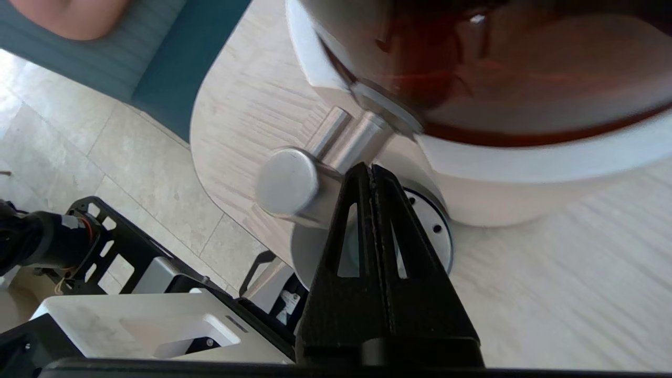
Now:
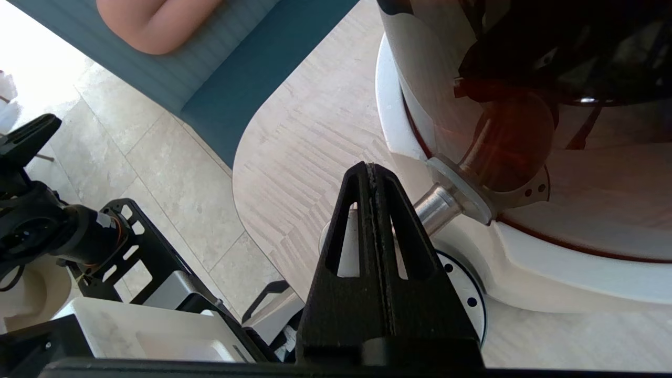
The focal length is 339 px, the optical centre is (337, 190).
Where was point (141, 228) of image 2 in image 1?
[112, 223]
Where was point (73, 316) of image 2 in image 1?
[48, 315]
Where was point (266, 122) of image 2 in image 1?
[214, 91]
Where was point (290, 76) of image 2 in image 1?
[230, 38]
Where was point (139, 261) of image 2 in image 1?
[118, 255]
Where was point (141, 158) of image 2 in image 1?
[104, 155]
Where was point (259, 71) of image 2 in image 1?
[204, 41]
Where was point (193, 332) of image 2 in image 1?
[182, 310]
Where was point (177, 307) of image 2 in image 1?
[165, 291]
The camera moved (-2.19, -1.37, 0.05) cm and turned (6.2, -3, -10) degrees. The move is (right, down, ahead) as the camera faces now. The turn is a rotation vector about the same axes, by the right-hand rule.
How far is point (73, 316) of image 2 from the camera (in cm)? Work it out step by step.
Match in image 1: (48, 315)
Lens distortion: small
With the camera's turn undone = (48, 315) rotated by (-6.2, 3, 10) degrees = (47, 300)
Shift in x = 47 - 73 = -26 px
Pixels from centre = 47 - 337 = -290 px
Depth = (focal length · move right - pixels from centre · move ahead) / shift = (339 · (-2.19) - (-290) · 0.05) / (-26) = (-742.41 - (-14.5)) / (-26) = -727.91 / (-26) = 28.0 cm
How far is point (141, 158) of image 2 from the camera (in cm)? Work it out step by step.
Match in image 1: (104, 155)
Lens distortion: small
With the camera's turn undone = (104, 155) rotated by (-6.2, 3, 10) degrees = (138, 156)
Shift in x = 138 - 141 = -3 px, too small to triangulate
Depth by eye ≈ 181.5 cm
